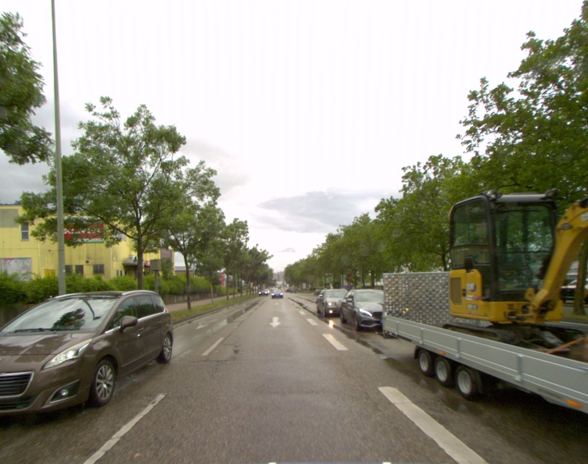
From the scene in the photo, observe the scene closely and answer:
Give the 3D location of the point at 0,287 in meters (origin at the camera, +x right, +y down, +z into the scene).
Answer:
(-12.21, 2.26, 13.09)

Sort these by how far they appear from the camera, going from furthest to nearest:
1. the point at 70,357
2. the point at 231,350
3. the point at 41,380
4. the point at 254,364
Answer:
the point at 231,350 > the point at 254,364 > the point at 70,357 > the point at 41,380

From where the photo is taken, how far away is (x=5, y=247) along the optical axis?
38.3 metres

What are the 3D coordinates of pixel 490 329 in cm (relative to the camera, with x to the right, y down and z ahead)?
(266, 134, 463)

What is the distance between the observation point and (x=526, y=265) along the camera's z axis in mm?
4869

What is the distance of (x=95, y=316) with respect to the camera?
22.8ft

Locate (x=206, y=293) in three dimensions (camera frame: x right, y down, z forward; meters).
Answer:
(-14.24, 9.81, 52.49)

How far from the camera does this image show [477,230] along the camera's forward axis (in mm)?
5968

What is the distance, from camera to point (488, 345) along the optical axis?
4.43 metres

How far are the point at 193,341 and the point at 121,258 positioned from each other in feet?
134

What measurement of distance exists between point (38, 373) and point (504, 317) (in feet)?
19.4

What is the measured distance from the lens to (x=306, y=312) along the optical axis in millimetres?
22820

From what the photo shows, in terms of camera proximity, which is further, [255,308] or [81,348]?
[255,308]

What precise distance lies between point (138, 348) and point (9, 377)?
2.06m

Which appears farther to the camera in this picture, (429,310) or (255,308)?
(255,308)

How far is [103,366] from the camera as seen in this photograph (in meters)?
4.29

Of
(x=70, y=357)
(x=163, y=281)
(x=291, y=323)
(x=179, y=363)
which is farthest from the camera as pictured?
(x=163, y=281)

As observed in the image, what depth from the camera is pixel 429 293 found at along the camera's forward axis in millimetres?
7464

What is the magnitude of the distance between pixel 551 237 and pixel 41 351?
689cm

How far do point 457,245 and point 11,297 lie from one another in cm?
1707

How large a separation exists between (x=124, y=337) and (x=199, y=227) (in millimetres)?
15547

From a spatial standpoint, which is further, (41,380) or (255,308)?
(255,308)

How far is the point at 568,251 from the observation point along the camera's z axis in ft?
13.3
